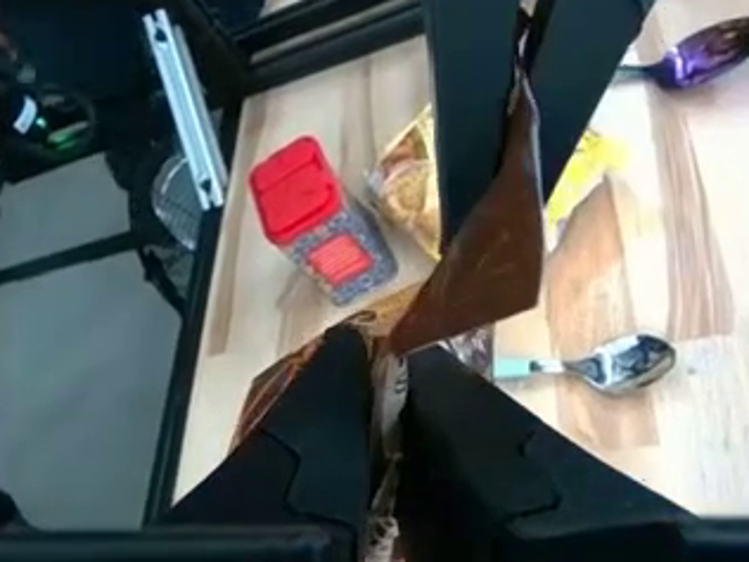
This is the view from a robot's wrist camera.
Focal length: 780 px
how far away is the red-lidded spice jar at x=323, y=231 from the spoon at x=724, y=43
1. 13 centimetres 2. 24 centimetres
2.
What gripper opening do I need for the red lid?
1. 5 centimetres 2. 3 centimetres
1.
